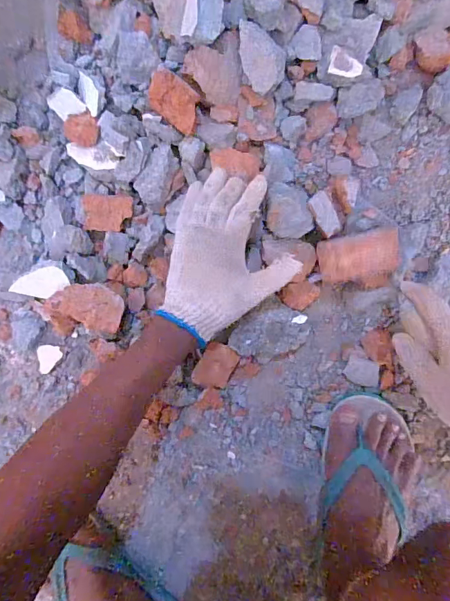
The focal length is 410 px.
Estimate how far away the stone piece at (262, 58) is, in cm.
44.1
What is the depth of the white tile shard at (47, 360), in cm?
52.7
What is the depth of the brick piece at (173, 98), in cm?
44.6
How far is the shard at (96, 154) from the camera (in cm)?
48.3
